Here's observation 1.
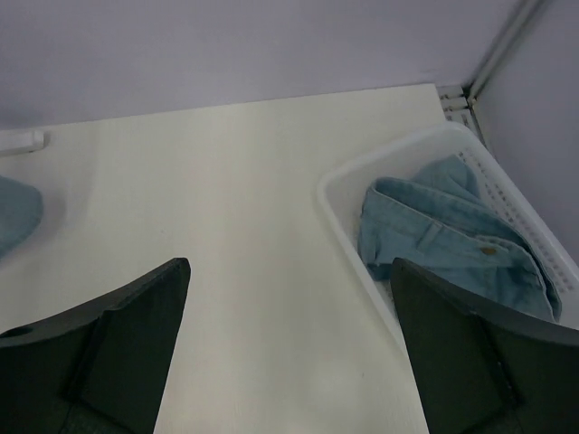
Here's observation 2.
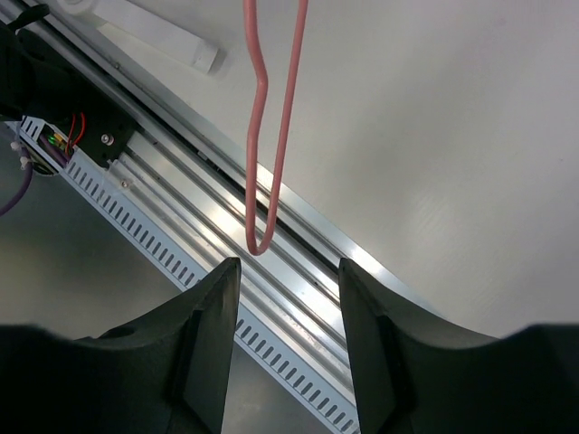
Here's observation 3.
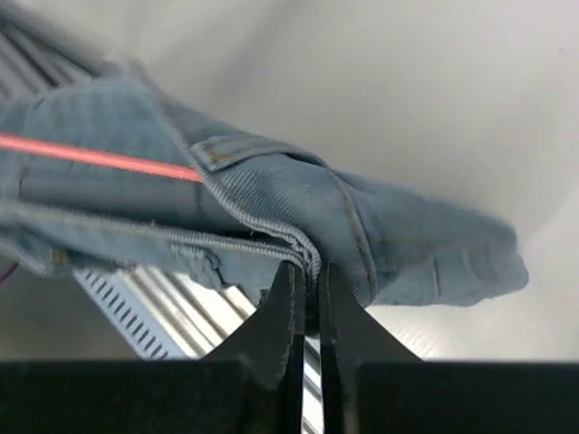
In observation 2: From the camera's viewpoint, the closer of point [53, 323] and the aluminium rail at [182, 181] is the aluminium rail at [182, 181].
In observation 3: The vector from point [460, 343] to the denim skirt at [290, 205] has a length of 34.6 centimetres.
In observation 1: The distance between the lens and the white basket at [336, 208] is 53.7 centimetres.
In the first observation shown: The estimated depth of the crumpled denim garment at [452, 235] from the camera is 46.8 centimetres.
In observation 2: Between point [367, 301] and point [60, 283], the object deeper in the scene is point [60, 283].
